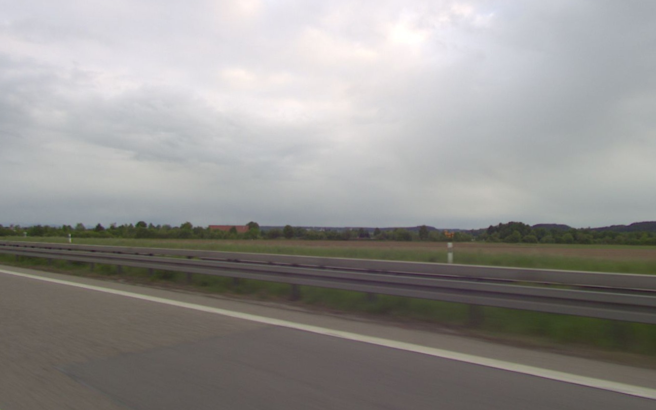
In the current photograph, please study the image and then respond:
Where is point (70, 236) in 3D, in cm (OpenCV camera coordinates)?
(-2946, 351, 5975)

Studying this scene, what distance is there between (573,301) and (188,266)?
886 centimetres

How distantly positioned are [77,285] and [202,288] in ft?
12.6

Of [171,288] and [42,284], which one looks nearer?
[171,288]

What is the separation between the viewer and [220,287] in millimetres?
11580

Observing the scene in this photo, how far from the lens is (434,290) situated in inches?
294

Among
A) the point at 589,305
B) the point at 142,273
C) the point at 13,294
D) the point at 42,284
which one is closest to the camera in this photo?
the point at 589,305

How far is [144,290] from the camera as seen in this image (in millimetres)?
12180

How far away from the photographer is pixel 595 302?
595cm

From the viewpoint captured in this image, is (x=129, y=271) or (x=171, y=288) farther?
(x=129, y=271)

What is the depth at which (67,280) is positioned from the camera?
48.8 ft

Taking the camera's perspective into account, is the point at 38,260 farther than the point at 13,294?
Yes

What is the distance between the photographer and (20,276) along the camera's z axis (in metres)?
16.1

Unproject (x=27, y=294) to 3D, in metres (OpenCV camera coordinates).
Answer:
(-6.77, 1.95, 11.79)

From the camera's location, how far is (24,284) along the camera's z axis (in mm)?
13735

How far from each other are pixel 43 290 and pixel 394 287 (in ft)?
29.2

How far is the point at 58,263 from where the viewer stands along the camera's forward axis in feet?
65.4

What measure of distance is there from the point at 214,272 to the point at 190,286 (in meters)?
1.39

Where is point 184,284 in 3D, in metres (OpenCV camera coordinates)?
(-3.64, 1.95, 13.06)

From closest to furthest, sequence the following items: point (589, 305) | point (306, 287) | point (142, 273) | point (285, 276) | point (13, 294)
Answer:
1. point (589, 305)
2. point (285, 276)
3. point (306, 287)
4. point (13, 294)
5. point (142, 273)

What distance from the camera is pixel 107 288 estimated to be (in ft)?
41.7

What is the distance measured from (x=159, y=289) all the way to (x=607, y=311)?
989cm

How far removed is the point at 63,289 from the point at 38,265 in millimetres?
9020
